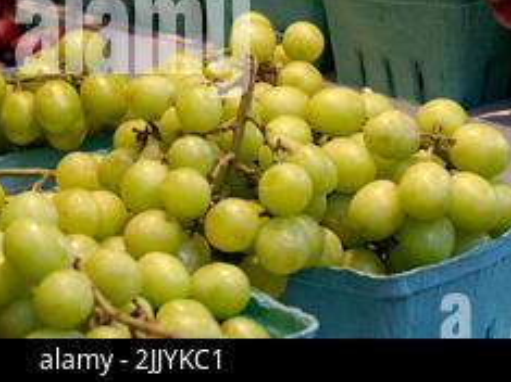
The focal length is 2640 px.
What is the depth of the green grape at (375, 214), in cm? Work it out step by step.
Endpoints: (375, 180), (375, 242)
Physical size ≈ 2.4 cm
Apparent size = 242 - 180 = 62 px
Depth = focal length · physical size / apparent size = 2640 · 2.4 / 62 = 102.2 cm
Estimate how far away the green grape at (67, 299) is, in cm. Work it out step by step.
Endpoints: (32, 299), (94, 299)
Physical size ≈ 2.2 cm
Apparent size = 94 - 32 = 62 px
Depth = focal length · physical size / apparent size = 2640 · 2.2 / 62 = 93.7 cm
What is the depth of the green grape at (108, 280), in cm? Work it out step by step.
Endpoints: (92, 251), (138, 296)
Physical size ≈ 2.3 cm
Apparent size = √((138 - 92)² + (296 - 251)²) = 64 px
Depth = focal length · physical size / apparent size = 2640 · 2.3 / 64 = 94.9 cm
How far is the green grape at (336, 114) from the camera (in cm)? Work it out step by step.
Endpoints: (306, 111), (365, 111)
Physical size ≈ 2.4 cm
Apparent size = 365 - 306 = 59 px
Depth = focal length · physical size / apparent size = 2640 · 2.4 / 59 = 107.4 cm
